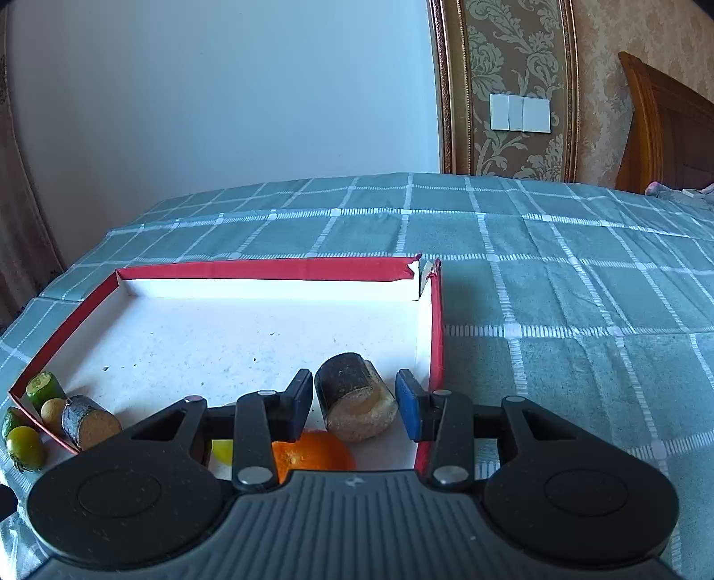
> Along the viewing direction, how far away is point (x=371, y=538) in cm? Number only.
4
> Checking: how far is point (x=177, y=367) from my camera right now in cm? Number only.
22
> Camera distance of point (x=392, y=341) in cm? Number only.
22
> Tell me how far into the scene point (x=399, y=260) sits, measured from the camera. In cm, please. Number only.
24
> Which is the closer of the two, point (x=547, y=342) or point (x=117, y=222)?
point (x=547, y=342)
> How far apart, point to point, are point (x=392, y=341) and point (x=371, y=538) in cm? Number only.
18
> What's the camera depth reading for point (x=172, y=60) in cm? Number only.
57
